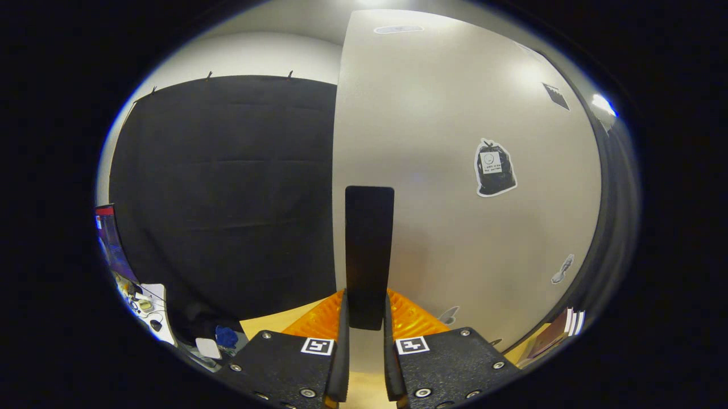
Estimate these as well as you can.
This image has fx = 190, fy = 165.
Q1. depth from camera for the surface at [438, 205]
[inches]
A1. 6.0 inches

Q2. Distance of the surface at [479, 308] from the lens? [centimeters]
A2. 15.5 centimeters

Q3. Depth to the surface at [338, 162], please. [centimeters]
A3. 16.0 centimeters

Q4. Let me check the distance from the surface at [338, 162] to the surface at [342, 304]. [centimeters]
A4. 13.4 centimeters

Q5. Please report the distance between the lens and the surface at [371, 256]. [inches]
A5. 5.0 inches

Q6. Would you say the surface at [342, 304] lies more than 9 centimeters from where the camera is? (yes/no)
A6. Yes

